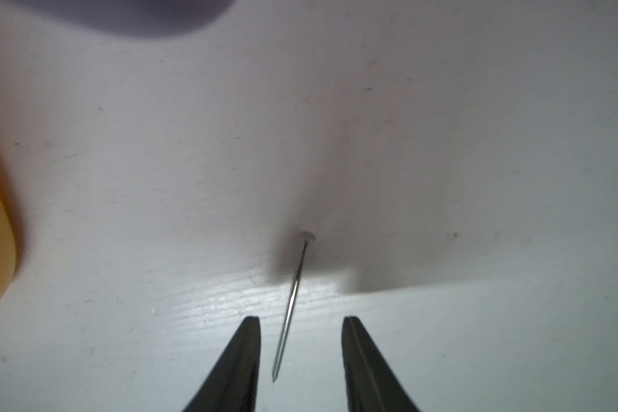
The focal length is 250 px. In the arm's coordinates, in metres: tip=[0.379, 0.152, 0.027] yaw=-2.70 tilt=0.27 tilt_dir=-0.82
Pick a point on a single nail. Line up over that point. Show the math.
Single nail: pixel (294, 295)
Where the gripper would land: (304, 299)
Offset right in the image ≈ -0.005 m
Offset up in the image ≈ 0.002 m
Image right, in the arm's axes = (cos(yaw), sin(yaw)) = (cos(-2.70), sin(-2.70)) = (-0.904, -0.427)
Image up, in the arm's axes = (-sin(yaw), cos(yaw)) = (0.427, -0.904)
Move = offset right × image right + offset up × image up = -0.005 × (-0.904, -0.427) + 0.002 × (0.427, -0.904) = (0.005, 0.000) m
Target = tip + move = (0.379, 0.152) + (0.005, 0.000) = (0.384, 0.152) m
Distance to move = √(0.005² + 0.000²) = 0.005 m
Already lined up (within 0.02 m)? 0.005 < 0.02, so yes
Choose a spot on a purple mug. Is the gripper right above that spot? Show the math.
Purple mug: pixel (116, 0)
Where the gripper would land: (304, 299)
Offset right in the image ≈ -0.067 m
Offset up in the image ≈ 0.111 m
Image right, in the arm's axes = (cos(yaw), sin(yaw)) = (cos(-2.70), sin(-2.70)) = (-0.904, -0.427)
Image up, in the arm's axes = (-sin(yaw), cos(yaw)) = (0.427, -0.904)
Move = offset right × image right + offset up × image up = -0.067 × (-0.904, -0.427) + 0.111 × (0.427, -0.904) = (0.108, -0.072) m
Target = tip + move = (0.379, 0.152) + (0.108, -0.072) = (0.487, 0.080) m
Distance to move = √(0.108² + (-0.072)²) = 0.130 m
Lined up (within 0.02 m)? 0.130 ≥ 0.02, so no
